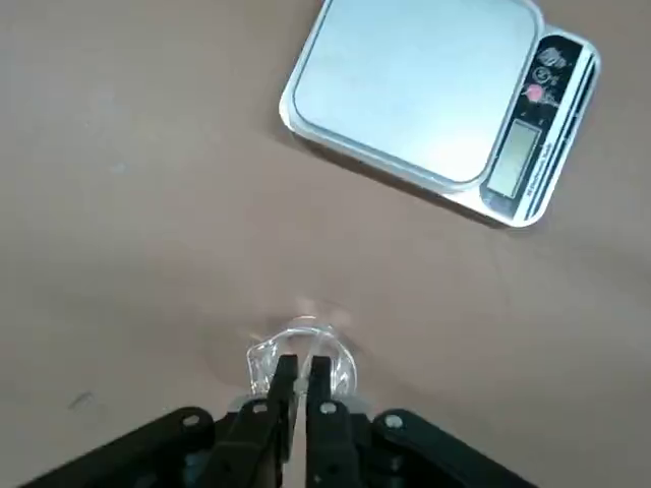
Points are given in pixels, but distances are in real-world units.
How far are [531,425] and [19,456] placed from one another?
37.4 cm

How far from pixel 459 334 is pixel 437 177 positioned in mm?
118

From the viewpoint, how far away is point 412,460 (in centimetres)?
9.2

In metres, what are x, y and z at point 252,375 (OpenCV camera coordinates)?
(-0.054, 0.092, 0.288)

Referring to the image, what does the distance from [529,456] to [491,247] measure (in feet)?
0.518

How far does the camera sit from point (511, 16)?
0.267 m

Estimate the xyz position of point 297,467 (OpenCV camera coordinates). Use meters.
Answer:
(-0.022, 0.160, 0.287)

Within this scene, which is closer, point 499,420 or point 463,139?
point 463,139

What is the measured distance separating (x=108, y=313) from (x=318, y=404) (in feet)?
0.778

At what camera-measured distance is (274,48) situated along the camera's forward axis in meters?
0.297

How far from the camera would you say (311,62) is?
26.2 cm

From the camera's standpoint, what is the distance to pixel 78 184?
29.1cm

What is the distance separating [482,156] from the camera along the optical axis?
0.861 ft

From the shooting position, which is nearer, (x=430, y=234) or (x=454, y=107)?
(x=454, y=107)

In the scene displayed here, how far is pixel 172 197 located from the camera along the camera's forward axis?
0.959ft

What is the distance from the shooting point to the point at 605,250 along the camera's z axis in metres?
0.296

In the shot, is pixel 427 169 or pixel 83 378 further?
pixel 83 378
